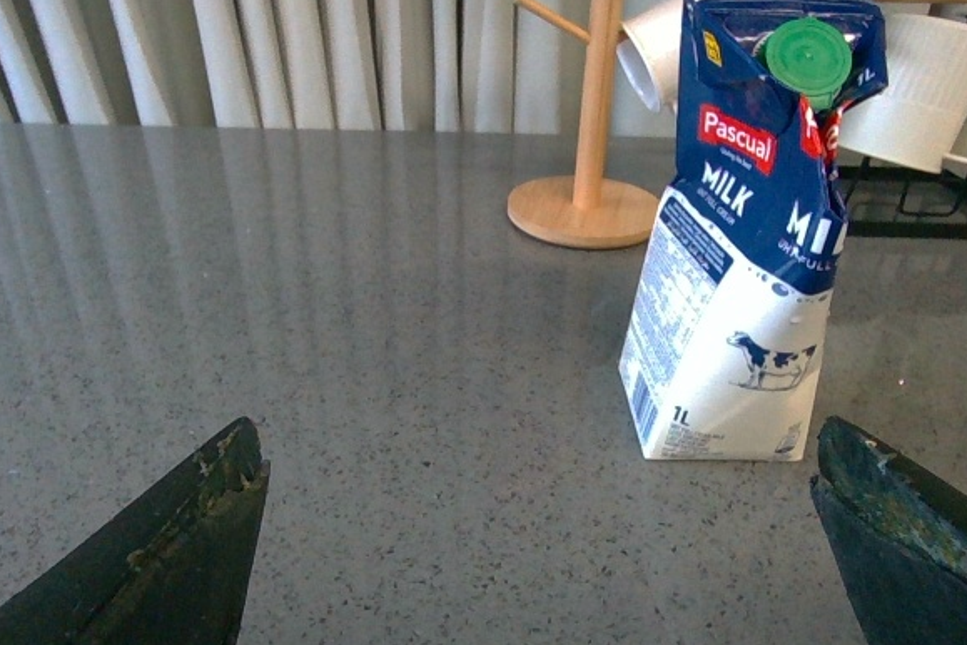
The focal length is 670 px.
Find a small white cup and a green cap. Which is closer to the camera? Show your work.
Small white cup: pixel (907, 126), depth ≈ 47.1 cm
Green cap: pixel (807, 52), depth ≈ 23.0 cm
Compare the depths: 23.0 < 47.1
Closer: green cap
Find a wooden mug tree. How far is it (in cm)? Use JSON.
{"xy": [588, 211], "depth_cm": 53.7}
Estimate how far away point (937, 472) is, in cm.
30.5
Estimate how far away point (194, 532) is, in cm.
7.8
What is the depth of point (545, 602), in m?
0.241
